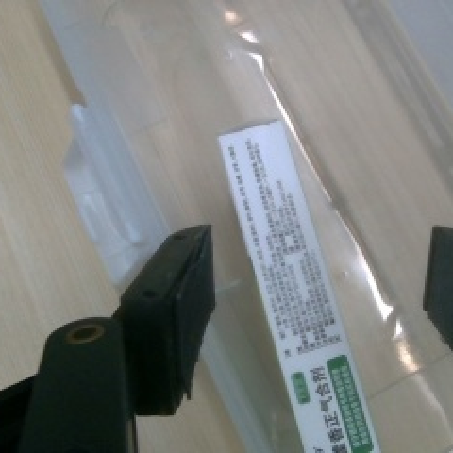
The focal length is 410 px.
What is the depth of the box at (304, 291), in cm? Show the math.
True span: about 2.6 cm
Edge pixels: (264, 303), (329, 285)
Apparent span = sqrt((329 - 264)^2 + (303 - 285)^2) = 67 px
Depth = focal length * true span / apparent span = 410 * 2.6 / 67 = 15.9 cm
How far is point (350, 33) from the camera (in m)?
0.278
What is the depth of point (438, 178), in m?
0.265
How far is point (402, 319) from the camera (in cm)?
25.1
